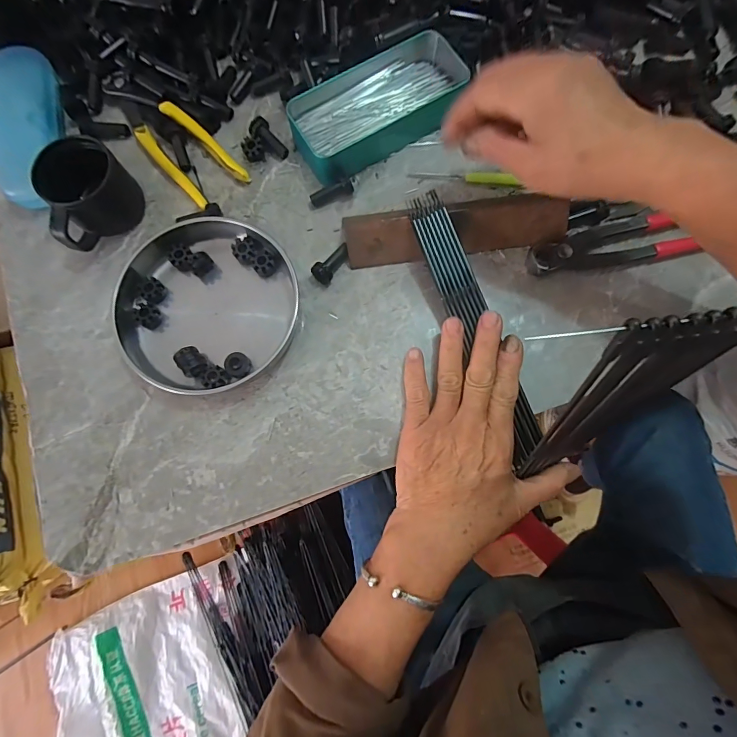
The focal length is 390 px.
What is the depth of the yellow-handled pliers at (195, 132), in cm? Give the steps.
Edge pixels: (121, 108), (212, 203)
Physical size across the line of sight ~ 11.7 cm
Apparent size = sqrt((212 - 121)**2 + (203 - 108)**2) = 132 px
Distance = focal length * physical size / apparent size = 390 * 11.7 / 132 = 34.6 cm
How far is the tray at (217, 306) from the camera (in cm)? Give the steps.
Edge pixels: (112, 306), (298, 306)
Physical size across the line of sight ~ 15.1 cm
Apparent size = 298 - 112 = 186 px
Distance = focal length * physical size / apparent size = 390 * 15.1 / 186 = 31.7 cm
